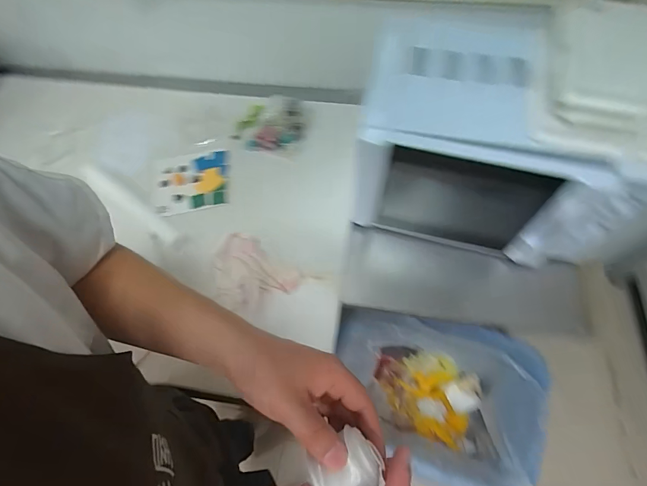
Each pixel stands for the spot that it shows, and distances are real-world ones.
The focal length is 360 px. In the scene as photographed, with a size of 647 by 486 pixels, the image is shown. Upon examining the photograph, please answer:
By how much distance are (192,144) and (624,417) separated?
1.89 m

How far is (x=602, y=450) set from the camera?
146.2cm

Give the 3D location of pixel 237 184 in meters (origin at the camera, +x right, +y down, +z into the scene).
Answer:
(-0.191, -0.130, 0.799)

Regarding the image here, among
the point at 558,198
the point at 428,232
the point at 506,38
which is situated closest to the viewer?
the point at 558,198

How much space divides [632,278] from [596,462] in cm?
76.0

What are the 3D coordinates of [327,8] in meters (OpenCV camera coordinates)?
(0.008, -0.511, 0.781)

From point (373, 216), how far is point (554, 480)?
1623 millimetres

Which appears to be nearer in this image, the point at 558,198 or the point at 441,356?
the point at 558,198

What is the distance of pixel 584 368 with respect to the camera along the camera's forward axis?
1.62m

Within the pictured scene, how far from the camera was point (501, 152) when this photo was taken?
0.50 meters

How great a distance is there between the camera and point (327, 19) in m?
0.80

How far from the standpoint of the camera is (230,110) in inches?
36.86

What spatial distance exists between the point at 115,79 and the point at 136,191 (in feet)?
1.59

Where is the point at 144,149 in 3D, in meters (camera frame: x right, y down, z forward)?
(-0.450, -0.235, 0.902)

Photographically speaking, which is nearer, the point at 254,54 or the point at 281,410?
the point at 281,410

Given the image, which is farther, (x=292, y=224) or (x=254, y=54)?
(x=254, y=54)

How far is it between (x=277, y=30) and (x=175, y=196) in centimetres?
44.8

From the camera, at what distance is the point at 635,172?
498 millimetres

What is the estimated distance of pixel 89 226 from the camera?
31.4 cm

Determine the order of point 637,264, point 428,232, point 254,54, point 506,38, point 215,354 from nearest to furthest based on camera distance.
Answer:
1. point 215,354
2. point 428,232
3. point 506,38
4. point 254,54
5. point 637,264

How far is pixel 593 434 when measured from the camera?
1513mm

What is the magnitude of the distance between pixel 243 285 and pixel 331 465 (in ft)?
1.35

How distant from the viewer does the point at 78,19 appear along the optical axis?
946 millimetres
